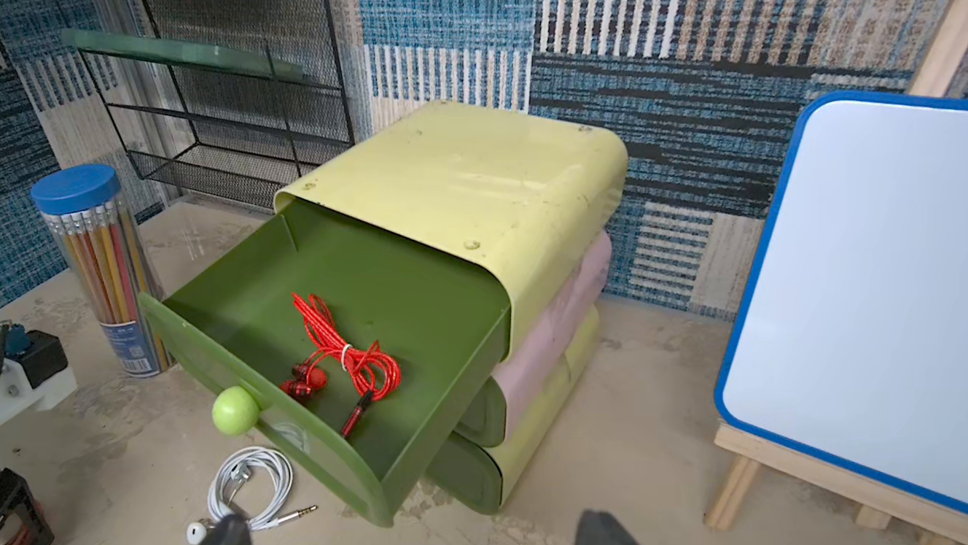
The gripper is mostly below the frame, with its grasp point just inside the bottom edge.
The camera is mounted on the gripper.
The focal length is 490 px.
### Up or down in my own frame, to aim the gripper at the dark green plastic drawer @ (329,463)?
down

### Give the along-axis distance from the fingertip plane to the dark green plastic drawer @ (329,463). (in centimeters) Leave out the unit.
10.6

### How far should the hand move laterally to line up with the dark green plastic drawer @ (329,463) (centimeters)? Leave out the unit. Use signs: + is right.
-4.2

